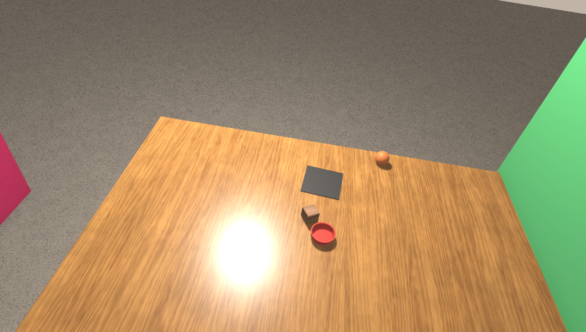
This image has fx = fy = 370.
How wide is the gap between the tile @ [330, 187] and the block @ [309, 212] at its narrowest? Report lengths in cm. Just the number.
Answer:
5.9
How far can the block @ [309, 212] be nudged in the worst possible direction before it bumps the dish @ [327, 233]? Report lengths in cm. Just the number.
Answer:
1.4
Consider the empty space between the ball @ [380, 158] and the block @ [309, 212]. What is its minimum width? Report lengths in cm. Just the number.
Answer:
26.3
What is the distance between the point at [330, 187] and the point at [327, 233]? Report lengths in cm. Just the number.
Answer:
14.9
